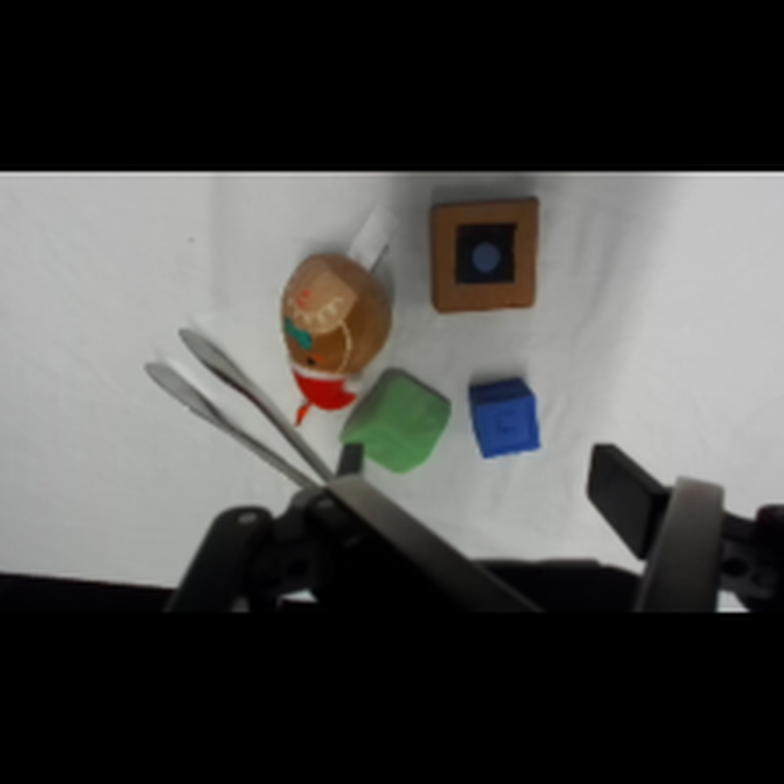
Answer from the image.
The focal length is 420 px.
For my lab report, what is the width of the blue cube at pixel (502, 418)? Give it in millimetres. roughly 59 mm
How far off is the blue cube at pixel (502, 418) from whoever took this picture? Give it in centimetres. roughly 40 cm
